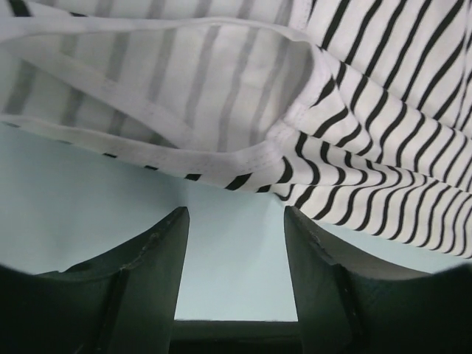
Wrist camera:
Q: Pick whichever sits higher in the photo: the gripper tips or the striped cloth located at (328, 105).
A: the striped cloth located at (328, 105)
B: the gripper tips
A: A
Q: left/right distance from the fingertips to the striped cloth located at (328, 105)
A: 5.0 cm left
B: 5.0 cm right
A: B
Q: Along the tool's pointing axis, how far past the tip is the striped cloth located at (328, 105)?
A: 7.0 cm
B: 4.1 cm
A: B
